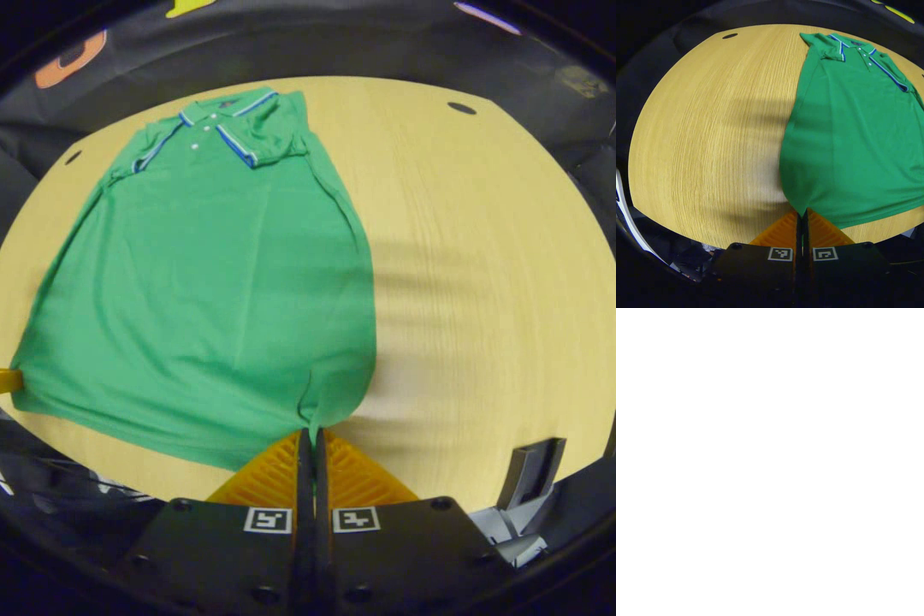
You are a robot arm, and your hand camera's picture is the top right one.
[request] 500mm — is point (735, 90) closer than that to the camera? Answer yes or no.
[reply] yes
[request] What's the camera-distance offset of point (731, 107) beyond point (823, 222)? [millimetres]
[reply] 108mm
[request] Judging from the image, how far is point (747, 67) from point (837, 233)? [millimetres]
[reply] 334mm
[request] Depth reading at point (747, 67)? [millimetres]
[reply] 233mm
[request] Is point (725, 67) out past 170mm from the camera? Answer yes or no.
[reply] yes
